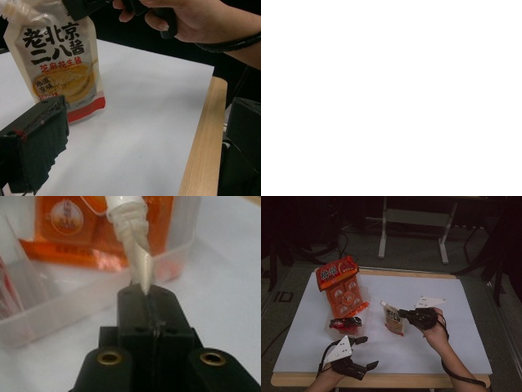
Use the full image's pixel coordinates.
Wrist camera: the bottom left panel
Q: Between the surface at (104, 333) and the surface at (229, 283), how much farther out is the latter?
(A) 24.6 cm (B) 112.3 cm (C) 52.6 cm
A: A
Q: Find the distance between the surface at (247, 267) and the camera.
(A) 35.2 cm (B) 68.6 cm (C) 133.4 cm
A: A
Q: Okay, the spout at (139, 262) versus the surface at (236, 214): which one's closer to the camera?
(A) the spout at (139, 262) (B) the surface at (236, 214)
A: A
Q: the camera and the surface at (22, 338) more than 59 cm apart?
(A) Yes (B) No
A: B
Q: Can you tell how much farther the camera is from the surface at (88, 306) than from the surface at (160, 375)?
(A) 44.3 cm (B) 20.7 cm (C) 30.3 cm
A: B
